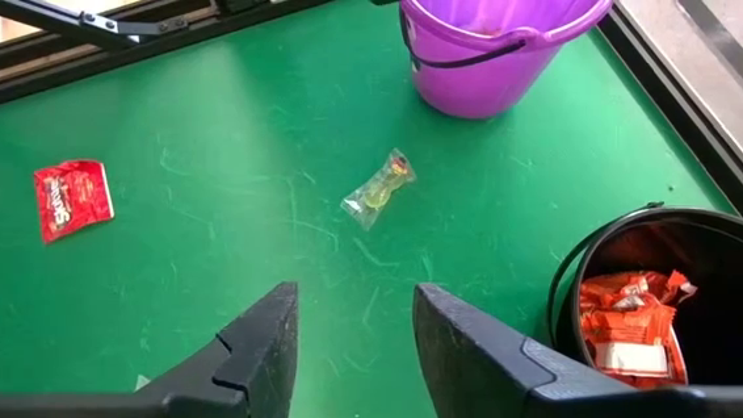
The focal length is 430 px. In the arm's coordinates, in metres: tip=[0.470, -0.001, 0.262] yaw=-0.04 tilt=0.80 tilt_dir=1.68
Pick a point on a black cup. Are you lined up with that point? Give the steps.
Black cup: pixel (650, 309)
Where the gripper would land if lowered straight down: (384, 390)
Offset right in the picture ≈ 0.179 m
Offset up in the picture ≈ 0.043 m
Picture right, in the arm's axes = (cos(yaw), sin(yaw)) = (cos(-0.04), sin(-0.04)) = (0.999, -0.040)
Picture up, in the arm's axes = (-sin(yaw), cos(yaw)) = (0.040, 0.999)
Move = offset right × picture right + offset up × picture up = 0.179 × (0.999, -0.040) + 0.043 × (0.040, 0.999) = (0.181, 0.036) m
Goal = tip + move = (0.470, -0.001) + (0.181, 0.036) = (0.651, 0.035) m
Length of the move = √(0.181² + 0.036²) = 0.185 m
Lined up (within 0.02 m)? 0.185 ≥ 0.02, so no
